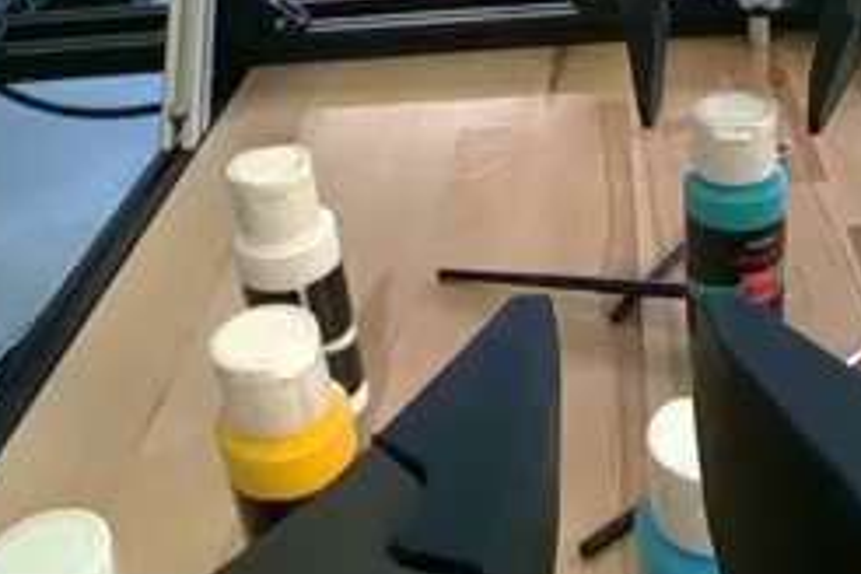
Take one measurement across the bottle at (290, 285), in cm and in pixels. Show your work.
Physical span ≈ 3.1 cm
Edges: (247, 295), (343, 273)
Span in pixels = √((343 − 247)² + (295 − 273)²) = 98 px
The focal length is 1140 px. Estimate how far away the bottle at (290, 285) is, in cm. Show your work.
Distance = focal length × physical span / span in pixels = 1140 × 3.1 / 98 = 36.1 cm
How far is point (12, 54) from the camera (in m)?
0.719
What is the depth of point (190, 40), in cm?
62.9
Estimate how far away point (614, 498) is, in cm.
35.3
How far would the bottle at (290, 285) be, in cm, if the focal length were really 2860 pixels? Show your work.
Distance = focal length × physical span / span in pixels = 2860 × 3.1 / 98 = 90.5 cm
